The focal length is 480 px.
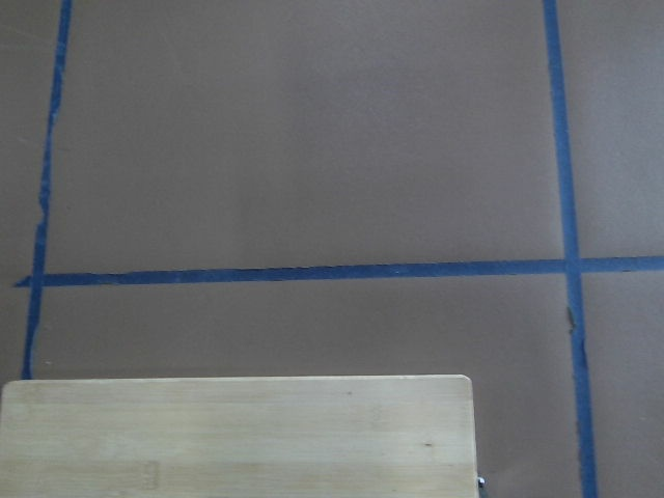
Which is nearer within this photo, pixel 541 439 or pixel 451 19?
pixel 541 439

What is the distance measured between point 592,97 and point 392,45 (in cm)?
15.8

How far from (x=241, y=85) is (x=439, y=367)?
269 millimetres

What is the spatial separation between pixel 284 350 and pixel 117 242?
158 millimetres

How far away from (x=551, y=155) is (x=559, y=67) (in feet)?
0.232

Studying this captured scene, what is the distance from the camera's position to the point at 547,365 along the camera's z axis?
0.334m

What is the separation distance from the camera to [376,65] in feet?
1.254

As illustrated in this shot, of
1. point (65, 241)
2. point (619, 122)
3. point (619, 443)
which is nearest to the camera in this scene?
point (619, 443)

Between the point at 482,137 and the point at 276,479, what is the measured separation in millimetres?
287

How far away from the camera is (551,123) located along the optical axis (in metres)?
0.361

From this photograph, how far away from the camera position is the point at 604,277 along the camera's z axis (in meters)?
0.340

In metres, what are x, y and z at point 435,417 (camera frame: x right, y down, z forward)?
(0.068, 0.114, 0.322)

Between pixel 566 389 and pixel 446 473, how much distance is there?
10.1 cm

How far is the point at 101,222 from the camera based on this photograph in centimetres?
38.1

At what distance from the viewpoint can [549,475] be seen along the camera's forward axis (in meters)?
0.322

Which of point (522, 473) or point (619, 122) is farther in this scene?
point (619, 122)

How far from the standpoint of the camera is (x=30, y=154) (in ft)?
1.302

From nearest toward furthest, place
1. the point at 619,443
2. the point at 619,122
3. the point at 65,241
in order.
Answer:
the point at 619,443
the point at 619,122
the point at 65,241

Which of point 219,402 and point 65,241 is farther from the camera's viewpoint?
point 65,241

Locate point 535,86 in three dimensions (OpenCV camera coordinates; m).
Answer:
(0.155, -0.123, 0.367)

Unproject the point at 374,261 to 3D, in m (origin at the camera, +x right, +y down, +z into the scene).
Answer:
(0.030, 0.011, 0.356)

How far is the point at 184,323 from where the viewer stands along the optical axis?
36.2 centimetres

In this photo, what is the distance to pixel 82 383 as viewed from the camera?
345 mm
